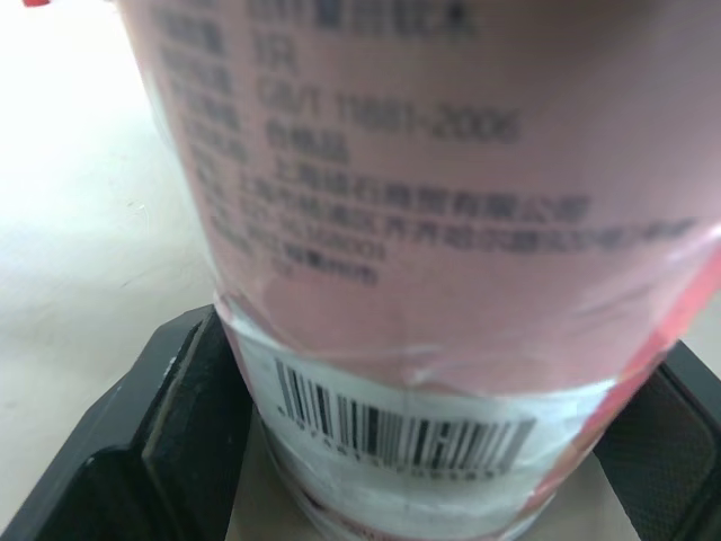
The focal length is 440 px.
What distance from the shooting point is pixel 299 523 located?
0.256 feet

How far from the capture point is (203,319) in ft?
0.235

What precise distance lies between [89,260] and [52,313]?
0.065 feet

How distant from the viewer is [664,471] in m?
0.063

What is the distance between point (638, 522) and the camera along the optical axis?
0.068 m

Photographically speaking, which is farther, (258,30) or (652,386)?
(652,386)

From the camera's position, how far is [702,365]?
2.51 inches

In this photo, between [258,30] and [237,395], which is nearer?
[258,30]

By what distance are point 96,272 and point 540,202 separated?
4.81 inches

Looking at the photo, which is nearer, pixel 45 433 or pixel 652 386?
pixel 652 386

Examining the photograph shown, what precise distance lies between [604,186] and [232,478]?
0.067 m

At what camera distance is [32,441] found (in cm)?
8.8

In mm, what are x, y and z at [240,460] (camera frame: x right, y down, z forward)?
(-20, 31, 73)

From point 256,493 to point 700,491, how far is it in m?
0.070

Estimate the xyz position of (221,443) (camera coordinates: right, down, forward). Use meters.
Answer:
(-0.021, 0.026, 0.068)

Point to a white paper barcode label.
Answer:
(407,434)

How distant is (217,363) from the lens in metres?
0.067

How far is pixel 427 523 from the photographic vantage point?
0.062 meters
